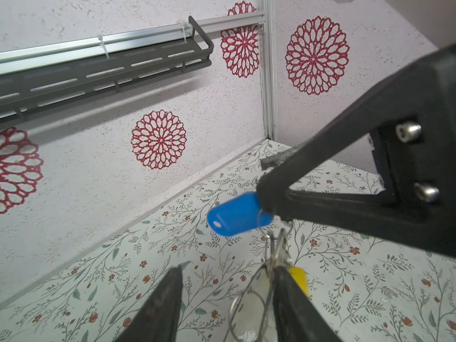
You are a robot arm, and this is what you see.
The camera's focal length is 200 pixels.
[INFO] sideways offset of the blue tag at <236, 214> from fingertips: Right by 0.7 centimeters.
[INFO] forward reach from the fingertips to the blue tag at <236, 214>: 2.8 centimeters.
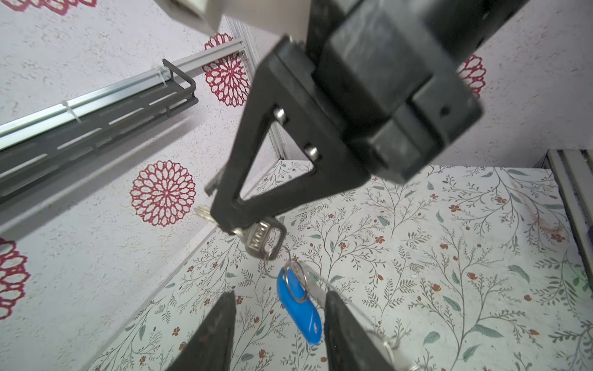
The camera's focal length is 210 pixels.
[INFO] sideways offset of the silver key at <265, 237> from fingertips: Left by 0.7 centimeters.
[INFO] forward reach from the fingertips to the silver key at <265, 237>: 3.2 centimeters.
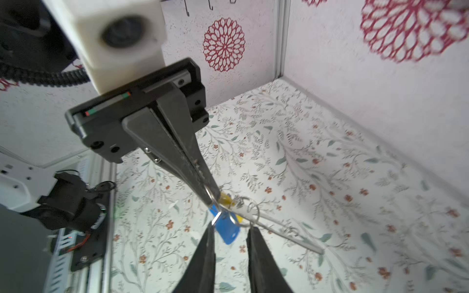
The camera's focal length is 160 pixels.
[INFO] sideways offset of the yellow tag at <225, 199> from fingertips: Left by 0.4 centimeters.
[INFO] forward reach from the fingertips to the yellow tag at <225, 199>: 3.4 centimeters.
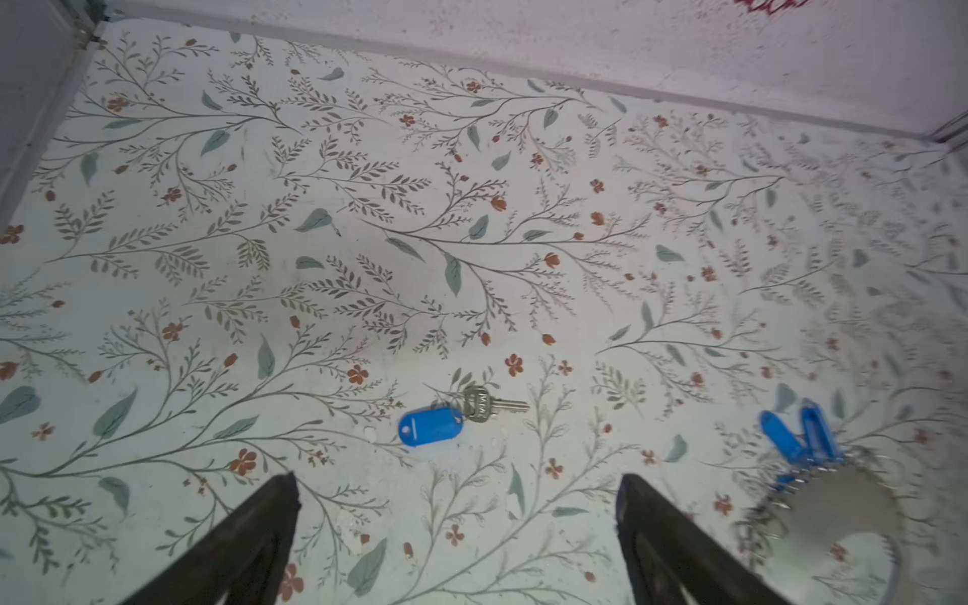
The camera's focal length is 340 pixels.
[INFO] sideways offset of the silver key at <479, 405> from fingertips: Right by 2.2 centimeters.
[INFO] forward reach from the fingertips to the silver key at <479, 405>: 14.4 centimeters.
